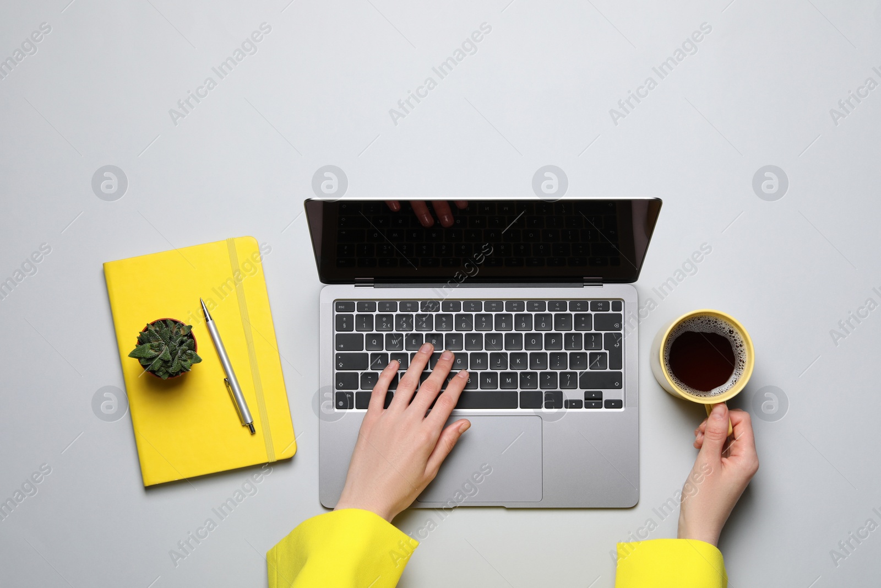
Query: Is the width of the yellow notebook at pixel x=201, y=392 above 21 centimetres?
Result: no
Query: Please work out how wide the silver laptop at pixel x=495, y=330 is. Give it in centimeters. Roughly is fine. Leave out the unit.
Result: 32
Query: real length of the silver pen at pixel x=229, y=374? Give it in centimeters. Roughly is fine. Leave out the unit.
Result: 14
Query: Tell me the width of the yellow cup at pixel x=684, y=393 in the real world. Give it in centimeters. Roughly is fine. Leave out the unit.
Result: 8
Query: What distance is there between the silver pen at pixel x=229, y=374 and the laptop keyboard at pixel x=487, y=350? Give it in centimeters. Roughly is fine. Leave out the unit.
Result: 25
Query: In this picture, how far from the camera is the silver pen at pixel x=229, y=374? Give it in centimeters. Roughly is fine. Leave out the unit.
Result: 61
